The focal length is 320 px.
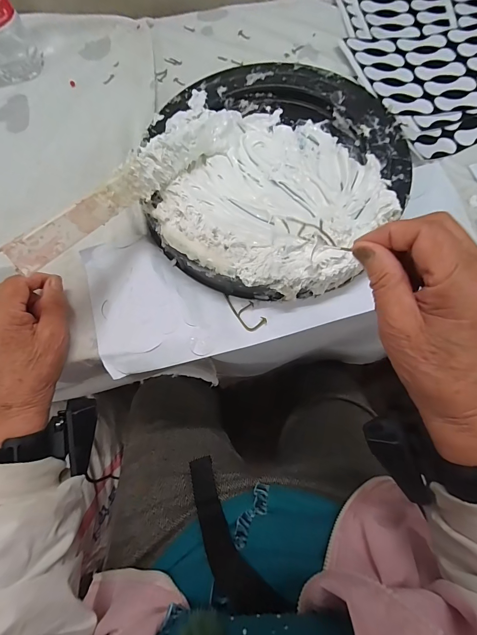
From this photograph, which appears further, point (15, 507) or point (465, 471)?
point (15, 507)

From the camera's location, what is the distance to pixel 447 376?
179 millimetres

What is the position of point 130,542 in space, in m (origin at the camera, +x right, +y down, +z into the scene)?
(-0.125, 0.261, 0.367)

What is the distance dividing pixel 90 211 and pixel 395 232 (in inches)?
9.01

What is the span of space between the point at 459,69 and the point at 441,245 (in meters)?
0.434

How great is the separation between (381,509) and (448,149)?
420 mm

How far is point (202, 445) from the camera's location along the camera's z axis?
0.474 metres

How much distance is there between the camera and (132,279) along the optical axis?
32.3cm

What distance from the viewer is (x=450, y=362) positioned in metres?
0.175

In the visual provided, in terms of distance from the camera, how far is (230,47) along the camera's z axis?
44.1 cm

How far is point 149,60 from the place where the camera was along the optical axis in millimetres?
429

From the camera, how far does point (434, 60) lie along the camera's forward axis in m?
0.432

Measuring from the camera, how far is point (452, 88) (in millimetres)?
415

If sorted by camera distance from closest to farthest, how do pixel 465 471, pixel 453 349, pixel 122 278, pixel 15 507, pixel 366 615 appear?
pixel 366 615 → pixel 453 349 → pixel 465 471 → pixel 15 507 → pixel 122 278

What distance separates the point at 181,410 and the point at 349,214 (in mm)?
384

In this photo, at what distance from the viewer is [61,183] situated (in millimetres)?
380

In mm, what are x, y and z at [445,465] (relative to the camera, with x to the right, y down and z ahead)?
(141, 101, 216)

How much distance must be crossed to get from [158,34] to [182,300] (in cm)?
40.9

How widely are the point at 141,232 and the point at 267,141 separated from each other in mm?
172

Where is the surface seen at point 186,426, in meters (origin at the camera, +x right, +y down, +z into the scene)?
(-0.081, 0.170, 0.491)

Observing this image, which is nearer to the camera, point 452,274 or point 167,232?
point 452,274

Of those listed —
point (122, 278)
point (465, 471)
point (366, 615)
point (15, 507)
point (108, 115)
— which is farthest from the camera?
point (108, 115)

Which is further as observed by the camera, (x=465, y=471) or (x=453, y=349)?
(x=465, y=471)
